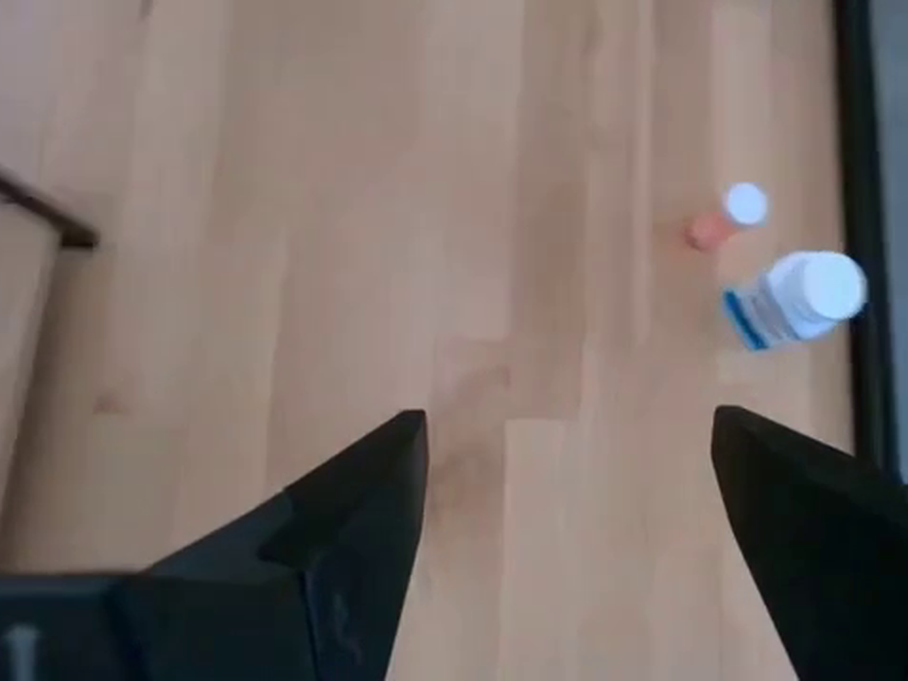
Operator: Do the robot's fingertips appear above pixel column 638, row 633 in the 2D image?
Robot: yes
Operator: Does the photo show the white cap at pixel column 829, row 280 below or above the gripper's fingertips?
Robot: above
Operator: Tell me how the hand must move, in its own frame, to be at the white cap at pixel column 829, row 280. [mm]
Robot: 165 right, 34 down and 233 forward
